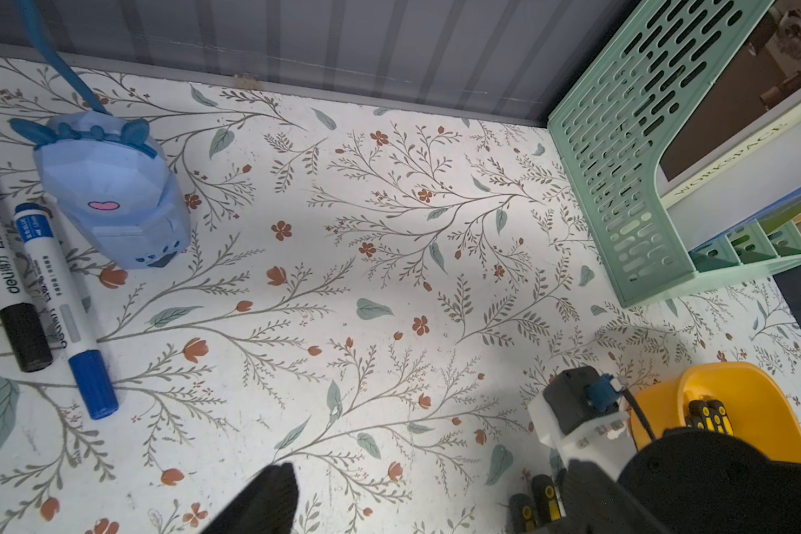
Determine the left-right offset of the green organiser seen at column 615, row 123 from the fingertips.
Looks like 207 millimetres right.
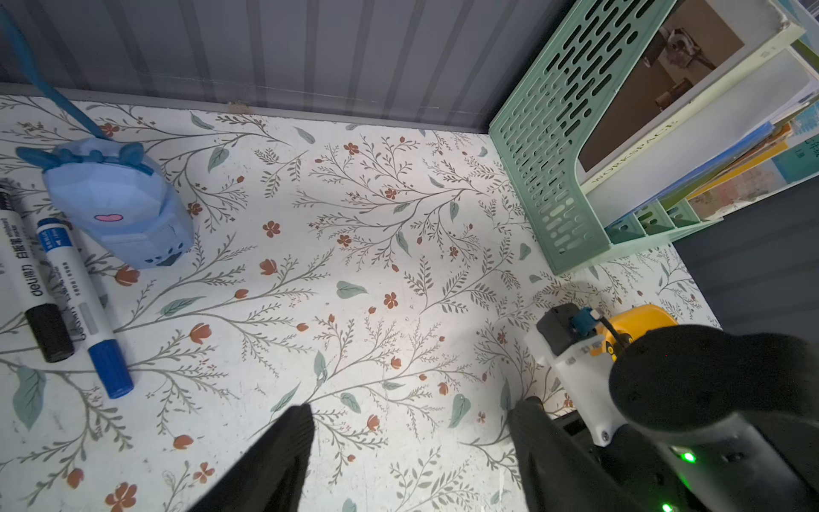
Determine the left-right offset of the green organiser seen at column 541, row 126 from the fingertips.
Looks like 180 millimetres right.
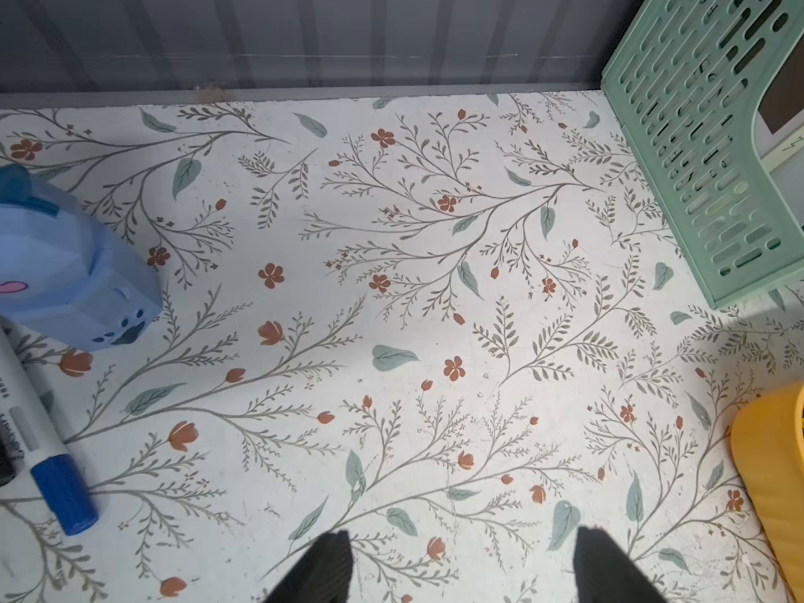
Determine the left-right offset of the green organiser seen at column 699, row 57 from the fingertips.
Looks like 191 millimetres right.
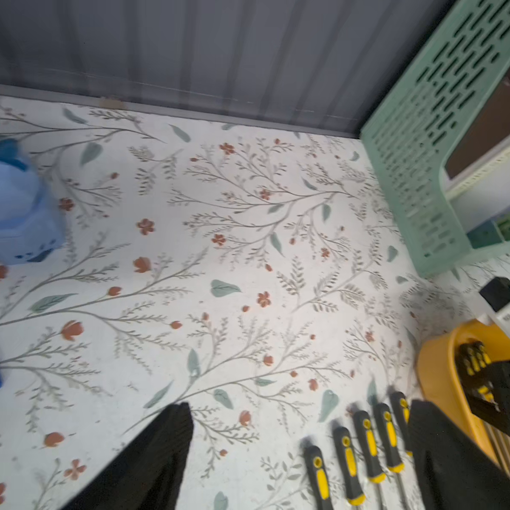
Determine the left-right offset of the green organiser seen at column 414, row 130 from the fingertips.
Looks like 166 millimetres right.
